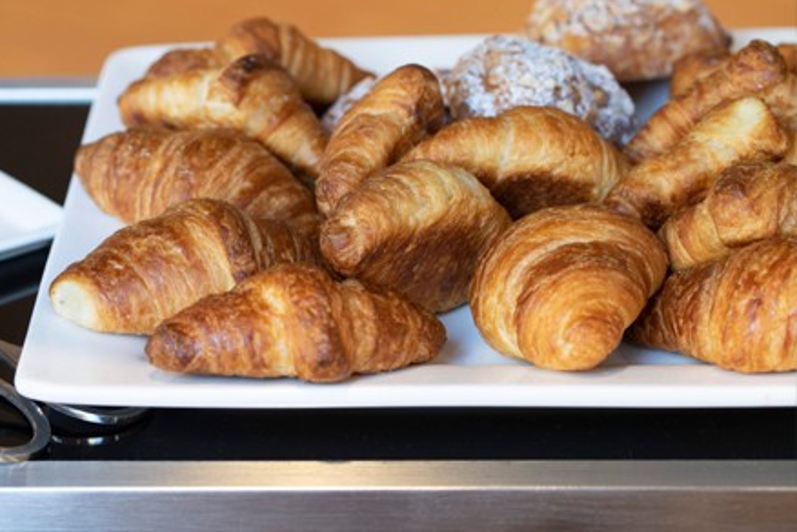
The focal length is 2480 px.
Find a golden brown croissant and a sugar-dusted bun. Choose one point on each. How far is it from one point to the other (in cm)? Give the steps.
Golden brown croissant: at (295, 330), depth ≈ 84.0 cm
Sugar-dusted bun: at (626, 20), depth ≈ 108.1 cm
Offset across the image ≈ 19.0 cm
Depth offset = 108.1 − 84.0 = 24.1 cm
Straight-line distance = √(offset across the image² + depth offset²) = √(19.0² + 24.1²) = 30.7 cm
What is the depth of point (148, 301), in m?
0.883
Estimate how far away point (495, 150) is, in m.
0.930
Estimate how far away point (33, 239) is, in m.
1.028
